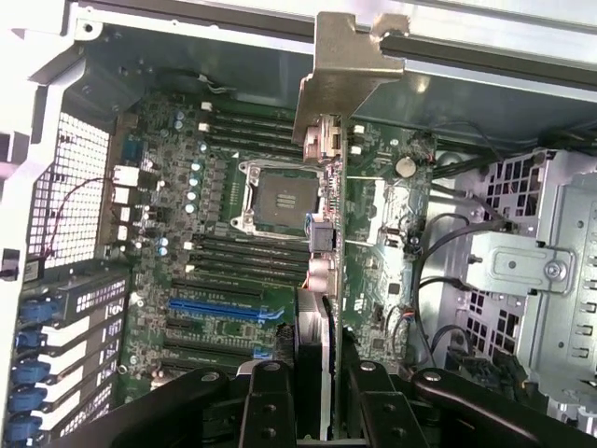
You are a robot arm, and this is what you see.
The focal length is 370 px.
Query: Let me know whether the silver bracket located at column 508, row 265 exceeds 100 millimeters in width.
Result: No
